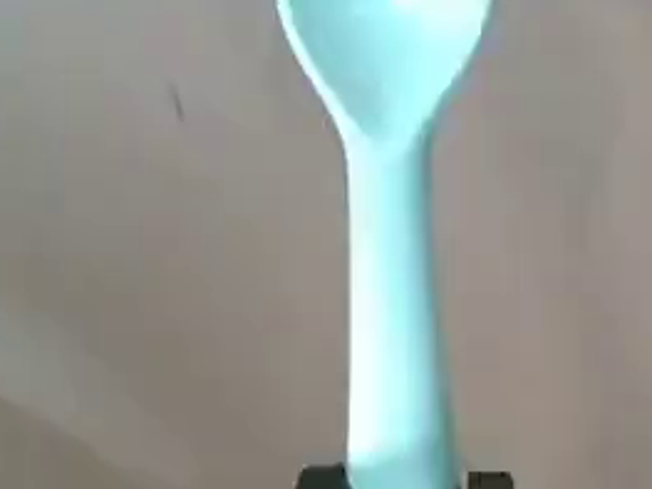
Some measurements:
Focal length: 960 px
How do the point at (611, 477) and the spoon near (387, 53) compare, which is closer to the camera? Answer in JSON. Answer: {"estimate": "spoon near (387, 53)"}
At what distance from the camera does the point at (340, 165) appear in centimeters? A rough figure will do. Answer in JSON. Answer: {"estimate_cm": 23}
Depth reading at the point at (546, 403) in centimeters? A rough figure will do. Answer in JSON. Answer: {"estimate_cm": 25}
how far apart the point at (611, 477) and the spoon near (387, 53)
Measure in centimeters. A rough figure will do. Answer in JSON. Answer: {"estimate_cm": 16}
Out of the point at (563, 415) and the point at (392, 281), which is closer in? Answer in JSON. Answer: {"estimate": "point at (392, 281)"}
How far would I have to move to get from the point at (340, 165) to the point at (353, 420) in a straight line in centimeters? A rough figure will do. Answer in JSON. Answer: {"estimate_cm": 9}
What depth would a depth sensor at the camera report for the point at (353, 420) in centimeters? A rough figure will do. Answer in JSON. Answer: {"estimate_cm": 14}
